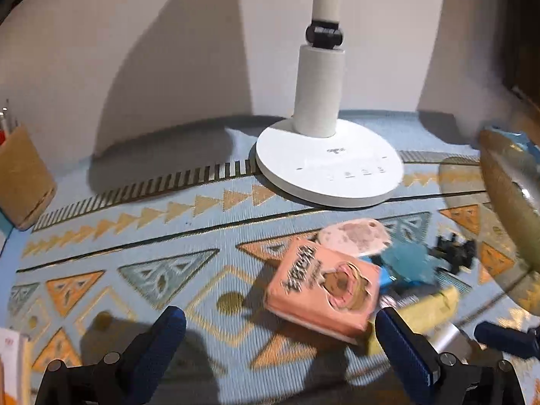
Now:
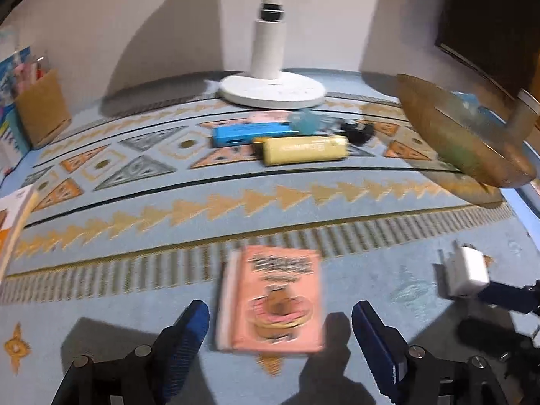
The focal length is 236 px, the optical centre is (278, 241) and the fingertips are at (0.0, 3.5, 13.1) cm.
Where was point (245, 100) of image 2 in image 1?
[301, 191]
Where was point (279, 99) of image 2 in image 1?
[352, 194]
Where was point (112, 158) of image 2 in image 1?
[114, 309]
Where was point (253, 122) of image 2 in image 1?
[327, 252]
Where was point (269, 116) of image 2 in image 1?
[349, 239]
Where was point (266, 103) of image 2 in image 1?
[333, 200]
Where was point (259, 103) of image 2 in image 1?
[323, 199]
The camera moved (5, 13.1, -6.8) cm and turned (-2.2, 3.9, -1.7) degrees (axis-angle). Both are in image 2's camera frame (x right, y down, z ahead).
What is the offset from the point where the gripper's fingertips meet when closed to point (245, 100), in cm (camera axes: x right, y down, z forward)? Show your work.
Match in image 1: (301, 191)
Lens distortion: too large to triangulate
Depth ≈ 25.8 cm
Right of the camera ≈ -4.1 cm
Down from the camera ≈ -17.8 cm
From the fingertips = (right, down, depth) - fingertips = (-4.1, -17.8, 25.8) - (0.0, 3.5, 13.1) = (-4.1, -21.3, 12.7) cm
If I closed now, would that point be between the fingertips? no
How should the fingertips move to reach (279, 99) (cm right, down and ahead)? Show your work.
Match in image 1: (352, 194)
Lens distortion: too large to triangulate
Depth ≈ 25.5 cm
Right of the camera ≈ 0.2 cm
Down from the camera ≈ -17.6 cm
From the fingertips = (right, down, depth) - fingertips = (0.2, -17.6, 25.5) - (0.0, 3.5, 13.1) = (0.2, -21.1, 12.4) cm
If I closed now, would that point be between the fingertips? no
